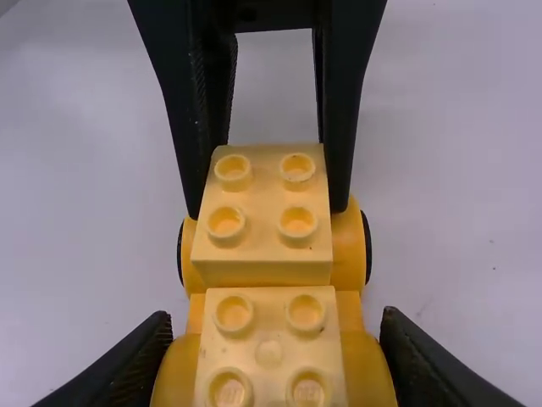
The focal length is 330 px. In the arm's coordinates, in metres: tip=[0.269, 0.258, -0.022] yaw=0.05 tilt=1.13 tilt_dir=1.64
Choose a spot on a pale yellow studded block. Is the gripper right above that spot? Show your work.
Pale yellow studded block: pixel (262, 216)
Where the gripper would land: (274, 329)
Offset right in the picture ≈ -0.001 m
Offset up in the picture ≈ 0.017 m
Picture right, in the arm's axes = (cos(yaw), sin(yaw)) = (cos(0.05), sin(0.05)) = (0.999, 0.050)
Picture up, in the arm's axes = (-sin(yaw), cos(yaw)) = (-0.050, 0.999)
Move = offset right × picture right + offset up × picture up = -0.001 × (0.999, 0.050) + 0.017 × (-0.050, 0.999) = (-0.002, 0.017) m
Goal = tip + move = (0.269, 0.258) + (-0.002, 0.017) = (0.267, 0.275) m
Length of the move = √((-0.002)² + 0.017²) = 0.017 m
Lined up (within 0.02 m)? 0.017 < 0.02, so yes
